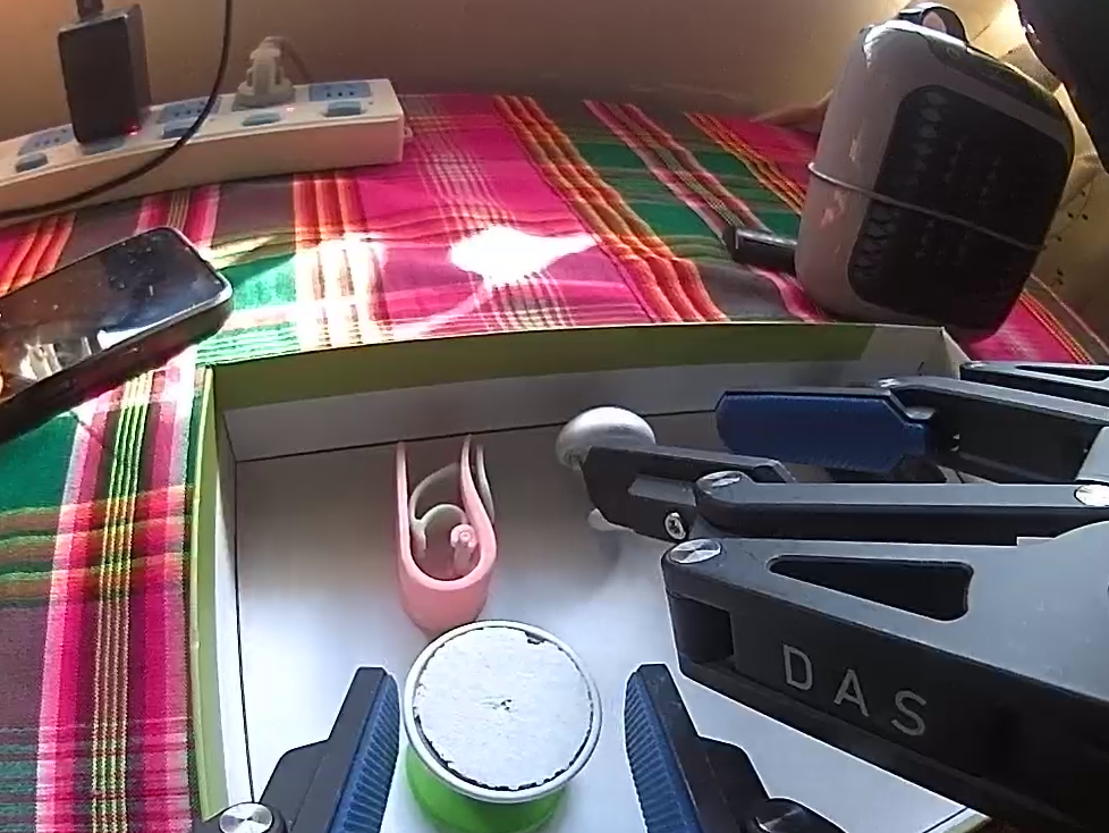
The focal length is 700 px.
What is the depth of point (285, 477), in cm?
17.9
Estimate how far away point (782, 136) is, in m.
0.441
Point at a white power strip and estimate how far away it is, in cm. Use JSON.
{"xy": [336, 127], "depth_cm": 29.3}
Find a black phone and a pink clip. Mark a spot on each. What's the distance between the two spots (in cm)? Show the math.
Black phone: pixel (115, 311), depth ≈ 20.7 cm
Pink clip: pixel (442, 527), depth ≈ 16.2 cm
Difference across the image ≈ 14.0 cm
Depth difference = 20.7 - 16.2 = 4.5 cm
Distance = √(difference across the image² + depth difference²) = √(14.0² + 4.5²) = 14.7 cm
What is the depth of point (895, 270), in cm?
24.0
